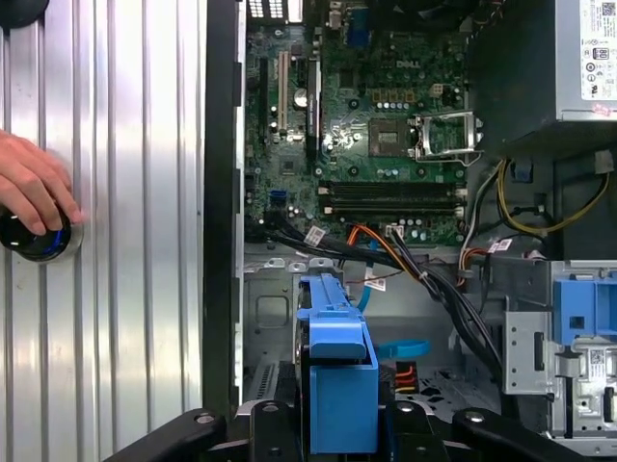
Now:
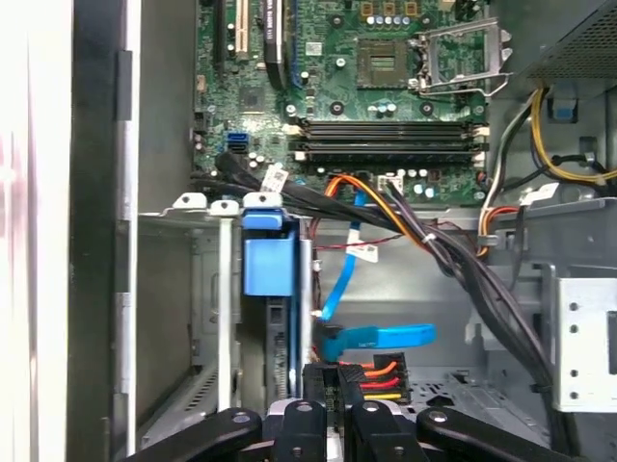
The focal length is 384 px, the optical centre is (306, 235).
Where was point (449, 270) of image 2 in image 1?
[437, 297]
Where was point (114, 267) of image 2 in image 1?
[231, 307]
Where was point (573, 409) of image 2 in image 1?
[513, 392]
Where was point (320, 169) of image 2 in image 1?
[342, 219]
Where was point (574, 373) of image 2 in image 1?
[514, 370]
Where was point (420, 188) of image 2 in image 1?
[416, 232]
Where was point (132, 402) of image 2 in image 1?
[241, 392]
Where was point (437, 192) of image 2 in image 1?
[428, 236]
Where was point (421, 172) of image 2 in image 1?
[417, 222]
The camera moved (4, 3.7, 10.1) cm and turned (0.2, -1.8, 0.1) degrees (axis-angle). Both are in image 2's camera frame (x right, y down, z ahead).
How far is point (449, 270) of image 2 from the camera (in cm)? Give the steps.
In image 1: (437, 297)
Lens distortion: small
Without the rotation = (437, 297) rotated by (-0.2, 1.8, -0.1) degrees = (451, 299)
Parallax in y = 299 - 270 = 29 px
Pixels from centre = 299 - 235 = 64 px
Depth = (focal length × move down - pixels from centre × move ahead) / parallax = (384 × 3.7 - 64 × 10.1) / 29 = (1420.8 - 646.4) / 29 = 774.4 / 29 = 26.7 cm
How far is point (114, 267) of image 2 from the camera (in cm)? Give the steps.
In image 1: (231, 307)
Lens distortion: small
Without the rotation = (231, 307) rotated by (-0.2, 1.8, -0.1) degrees = (244, 308)
Parallax in x = 244 - 114 = 130 px
Pixels from centre = 244 - 306 = -62 px
Depth = (focal length × move right - pixels from centre × move ahead) / parallax = (384 × 4 - (-62) × 10.1) / 130 = (1536 - (-626.2)) / 130 = 2162.2 / 130 = 16.6 cm
